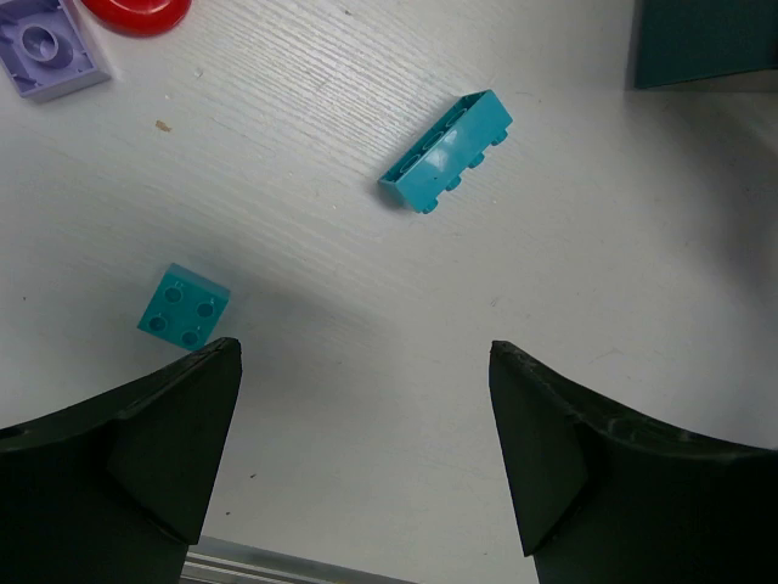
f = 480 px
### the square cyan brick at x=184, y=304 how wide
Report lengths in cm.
3 cm.

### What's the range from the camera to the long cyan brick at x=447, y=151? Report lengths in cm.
22 cm.

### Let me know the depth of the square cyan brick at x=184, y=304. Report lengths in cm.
22 cm.

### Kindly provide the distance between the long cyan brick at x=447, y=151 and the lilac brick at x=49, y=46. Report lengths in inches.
7 in.

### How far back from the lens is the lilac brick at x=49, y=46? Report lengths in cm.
19 cm.

